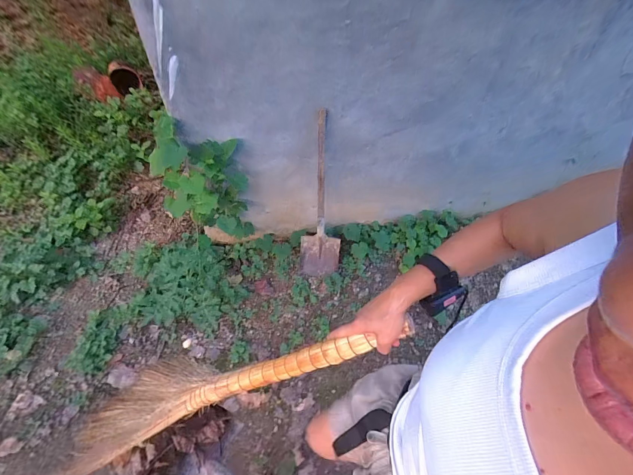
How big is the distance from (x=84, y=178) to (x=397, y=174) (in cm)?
235.2

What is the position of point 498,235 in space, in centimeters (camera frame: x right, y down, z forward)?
(25.8, -0.2, 40.7)

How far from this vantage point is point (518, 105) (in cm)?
137.9

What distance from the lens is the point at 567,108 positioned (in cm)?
139.8

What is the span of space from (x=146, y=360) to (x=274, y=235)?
929 millimetres

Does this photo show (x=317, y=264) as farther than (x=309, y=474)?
Yes

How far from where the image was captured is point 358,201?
165.4 centimetres

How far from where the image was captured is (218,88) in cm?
105.9

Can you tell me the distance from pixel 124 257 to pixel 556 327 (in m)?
2.118

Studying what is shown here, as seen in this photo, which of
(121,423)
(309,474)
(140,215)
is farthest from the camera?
(140,215)

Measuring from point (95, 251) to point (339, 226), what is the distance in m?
1.549

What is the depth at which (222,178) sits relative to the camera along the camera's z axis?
130.9 cm

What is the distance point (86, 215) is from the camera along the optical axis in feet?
6.098

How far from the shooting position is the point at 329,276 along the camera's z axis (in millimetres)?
1626

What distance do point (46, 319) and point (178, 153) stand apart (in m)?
1.203

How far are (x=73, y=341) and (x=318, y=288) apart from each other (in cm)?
125.8

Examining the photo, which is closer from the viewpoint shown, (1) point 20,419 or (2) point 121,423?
(2) point 121,423

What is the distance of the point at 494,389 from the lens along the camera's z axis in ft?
0.690

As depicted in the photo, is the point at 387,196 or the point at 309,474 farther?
the point at 387,196

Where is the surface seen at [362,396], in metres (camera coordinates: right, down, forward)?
(0.097, 0.338, 0.610)

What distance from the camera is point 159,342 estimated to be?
1.465 meters

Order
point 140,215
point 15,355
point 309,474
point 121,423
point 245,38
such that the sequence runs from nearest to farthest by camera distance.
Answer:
point 121,423 → point 245,38 → point 309,474 → point 15,355 → point 140,215

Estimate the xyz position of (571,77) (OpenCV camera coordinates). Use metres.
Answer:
(1.134, -0.714, 1.281)
